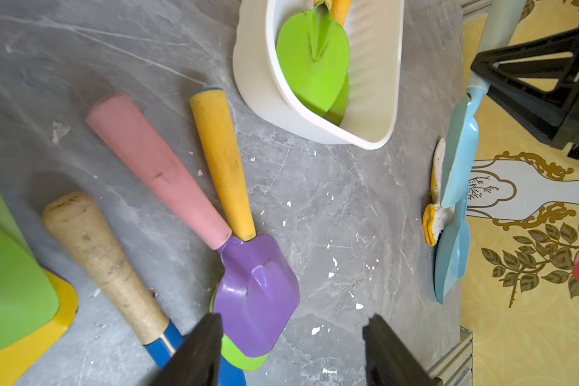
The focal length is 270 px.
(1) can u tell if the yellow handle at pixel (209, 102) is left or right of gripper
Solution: left
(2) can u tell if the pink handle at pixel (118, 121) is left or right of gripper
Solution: left
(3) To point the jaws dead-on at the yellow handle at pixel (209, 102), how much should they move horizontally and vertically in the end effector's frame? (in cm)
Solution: 5.1 centimeters to the left and 4.8 centimeters up
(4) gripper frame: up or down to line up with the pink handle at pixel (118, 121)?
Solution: up
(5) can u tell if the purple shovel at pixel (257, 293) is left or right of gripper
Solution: left
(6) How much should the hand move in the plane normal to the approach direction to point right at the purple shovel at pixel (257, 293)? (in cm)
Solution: 2.0 centimeters to the left and 6.8 centimeters down
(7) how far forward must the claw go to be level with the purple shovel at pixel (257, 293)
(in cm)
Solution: 7.4 centimeters
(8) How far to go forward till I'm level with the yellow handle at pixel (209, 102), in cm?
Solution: 11.9 centimeters
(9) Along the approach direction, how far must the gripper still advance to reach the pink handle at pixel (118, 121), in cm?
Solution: 7.8 centimeters
